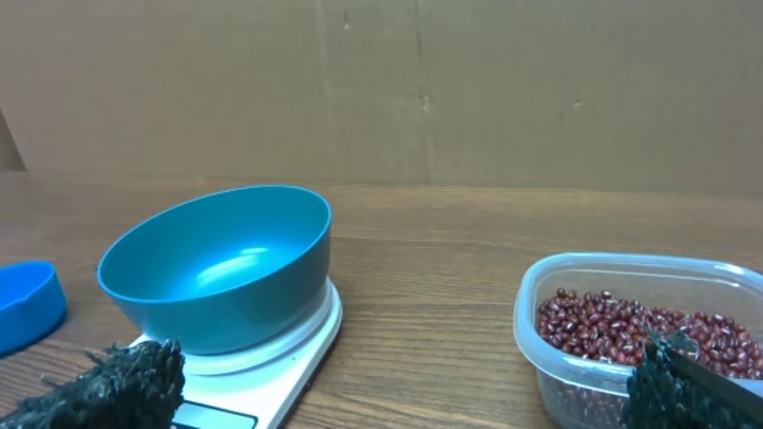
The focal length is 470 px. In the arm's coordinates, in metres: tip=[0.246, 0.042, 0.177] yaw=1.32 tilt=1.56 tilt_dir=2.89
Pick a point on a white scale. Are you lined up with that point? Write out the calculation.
White scale: pixel (245, 385)
Spot straight below the gripper: below the image
Gap right in the image ≈ -0.128 m
Gap up in the image ≈ 0.160 m
Image right, in the arm's axes = (cos(yaw), sin(yaw)) = (cos(1.32), sin(1.32)) = (0.248, 0.969)
Image up, in the arm's axes = (-sin(yaw), cos(yaw)) = (-0.969, 0.248)
Move = gap right · image right + gap up · image up = -0.128 · (0.248, 0.969) + 0.160 · (-0.969, 0.248) = (-0.187, -0.084) m
Goal = tip + move = (0.246, 0.042) + (-0.187, -0.084) = (0.059, -0.042) m
Length of the move = √((-0.187)² + (-0.084)²) = 0.205 m
Lined up (within 0.02 m)? 0.205 ≥ 0.02, so no
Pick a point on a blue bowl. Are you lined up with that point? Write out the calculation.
Blue bowl: pixel (212, 274)
Spot straight below the gripper: below the image
Gap right in the image ≈ -0.190 m
Gap up in the image ≈ 0.269 m
Image right, in the arm's axes = (cos(yaw), sin(yaw)) = (cos(1.32), sin(1.32)) = (0.248, 0.969)
Image up, in the arm's axes = (-sin(yaw), cos(yaw)) = (-0.969, 0.248)
Move = gap right · image right + gap up · image up = -0.190 · (0.248, 0.969) + 0.269 · (-0.969, 0.248) = (-0.308, -0.117) m
Goal = tip + move = (0.246, 0.042) + (-0.308, -0.117) = (-0.062, -0.075) m
Length of the move = √((-0.308)² + (-0.117)²) = 0.329 m
Lined up (within 0.02 m)? 0.329 ≥ 0.02, so no
